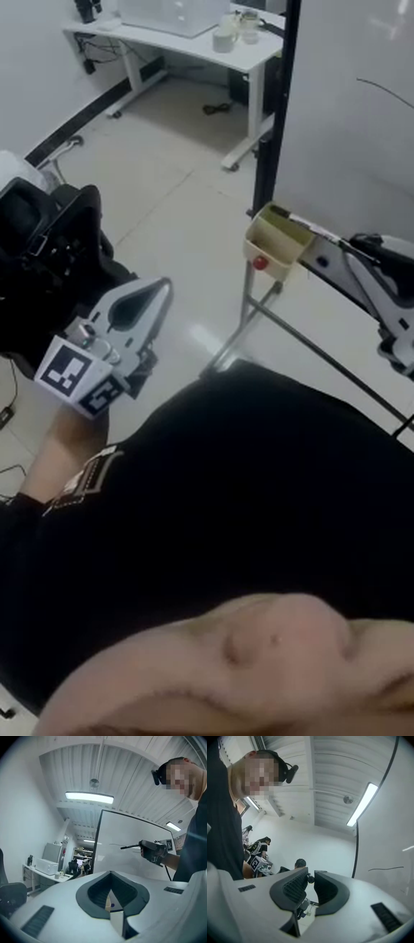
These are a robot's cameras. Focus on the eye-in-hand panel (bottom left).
Q1. Looking at this photo, what's the depth of the spot at <153, 818>?
A1. 1.96 meters

Q2. What's the camera depth reading for the spot at <76, 813>?
A2. 2.45 meters

Q3. Is distance camera to the spot at <61, 839> smaller than 0.9 meters?
A3. No

Q4. Tell me the distance from the viewpoint to the spot at <129, 826>.
A4. 0.58 meters

